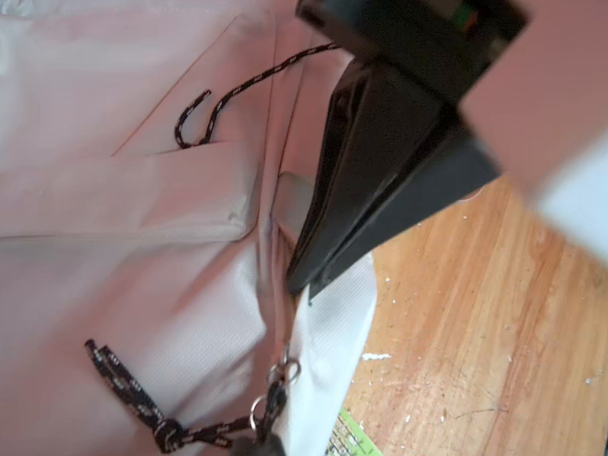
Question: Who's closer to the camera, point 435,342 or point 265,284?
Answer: Point 265,284

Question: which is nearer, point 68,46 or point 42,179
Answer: Point 42,179

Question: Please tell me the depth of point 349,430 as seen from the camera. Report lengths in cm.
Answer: About 21.2 cm

